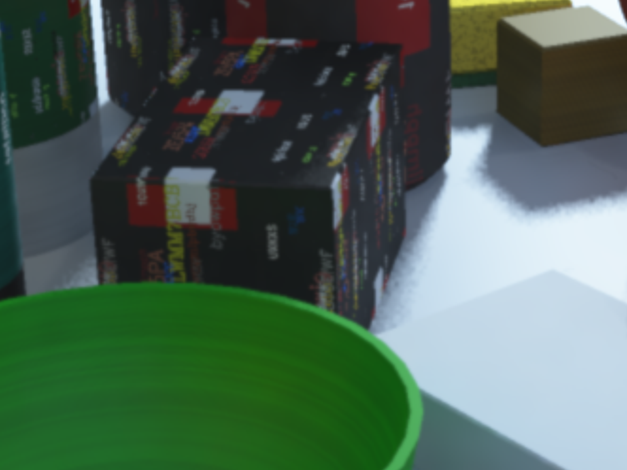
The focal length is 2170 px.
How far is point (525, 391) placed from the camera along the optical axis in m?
0.59

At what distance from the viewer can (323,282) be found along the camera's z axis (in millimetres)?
621

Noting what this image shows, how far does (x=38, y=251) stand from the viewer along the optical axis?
29.24 inches

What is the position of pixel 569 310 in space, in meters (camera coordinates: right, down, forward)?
(0.074, 0.022, 0.632)

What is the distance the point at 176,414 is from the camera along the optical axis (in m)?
0.59

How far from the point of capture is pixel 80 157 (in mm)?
746

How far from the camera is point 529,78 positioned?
815 millimetres

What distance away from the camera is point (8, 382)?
58.6 cm

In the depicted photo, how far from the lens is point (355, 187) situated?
644 mm

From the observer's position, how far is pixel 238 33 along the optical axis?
30.12 inches
